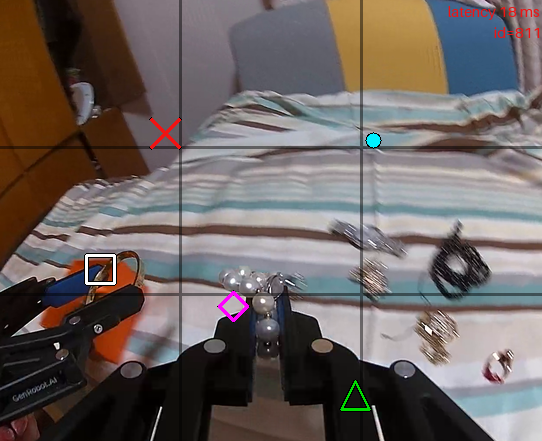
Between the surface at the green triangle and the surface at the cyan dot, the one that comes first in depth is the surface at the green triangle.
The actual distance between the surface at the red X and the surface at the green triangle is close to 1684 mm.
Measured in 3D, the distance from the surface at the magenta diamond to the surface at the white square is 126 mm.
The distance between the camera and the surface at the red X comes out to 1489 mm.
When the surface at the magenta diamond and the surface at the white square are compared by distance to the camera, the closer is the surface at the white square.
